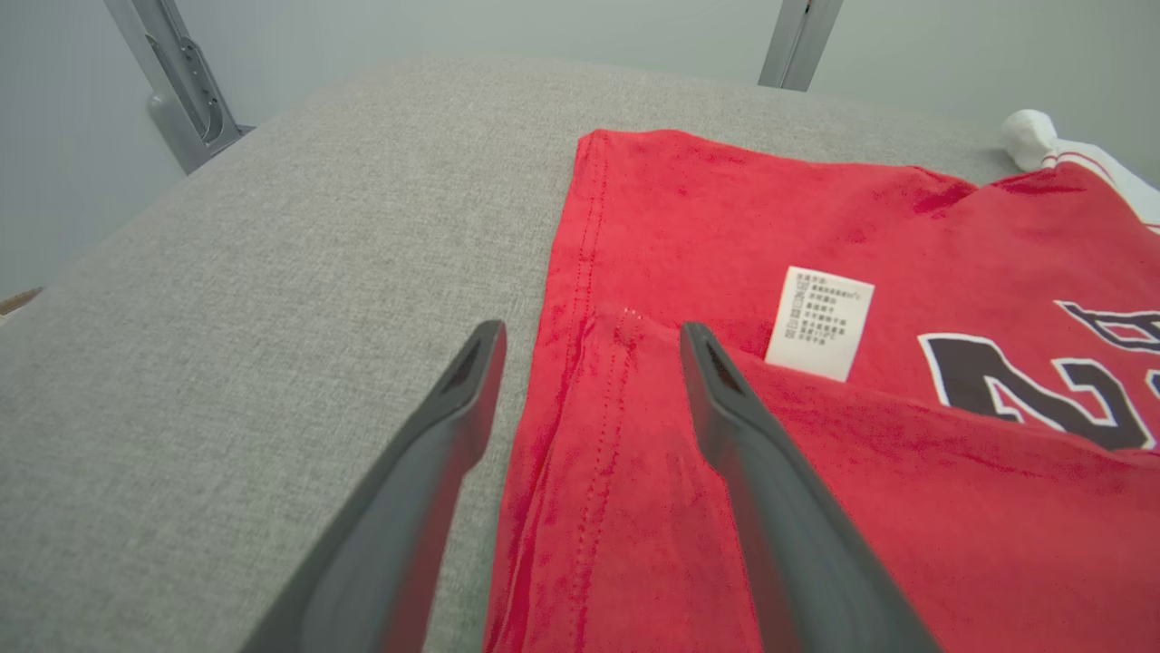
Q1. Verify: width of the white label > 2.4 inches?
a. No
b. Yes
A1. a

